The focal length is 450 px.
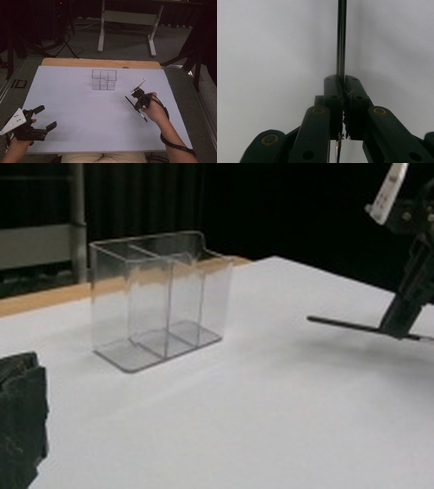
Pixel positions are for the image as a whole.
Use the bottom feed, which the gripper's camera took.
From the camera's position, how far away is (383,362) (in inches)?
18.54

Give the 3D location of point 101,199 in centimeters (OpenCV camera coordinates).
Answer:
(-61.7, -67.3, 244.5)

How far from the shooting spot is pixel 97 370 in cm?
39.5

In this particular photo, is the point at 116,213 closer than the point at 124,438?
No

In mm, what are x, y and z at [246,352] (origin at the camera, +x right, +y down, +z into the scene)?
(29, 27, 457)

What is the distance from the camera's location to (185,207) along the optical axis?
2.876 meters

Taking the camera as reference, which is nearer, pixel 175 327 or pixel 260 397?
pixel 260 397

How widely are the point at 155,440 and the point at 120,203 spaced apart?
240.2 centimetres

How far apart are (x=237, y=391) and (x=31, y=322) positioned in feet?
0.774

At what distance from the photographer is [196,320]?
1.427 feet

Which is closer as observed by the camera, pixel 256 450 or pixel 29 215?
pixel 256 450

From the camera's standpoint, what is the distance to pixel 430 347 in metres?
0.520

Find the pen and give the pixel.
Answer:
[348, 322]

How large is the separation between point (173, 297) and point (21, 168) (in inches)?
77.31

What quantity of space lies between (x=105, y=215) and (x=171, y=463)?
94.35 inches

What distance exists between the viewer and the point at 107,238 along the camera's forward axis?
2584 millimetres

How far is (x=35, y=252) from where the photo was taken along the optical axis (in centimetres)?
184.0

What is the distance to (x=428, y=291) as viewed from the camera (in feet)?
1.342
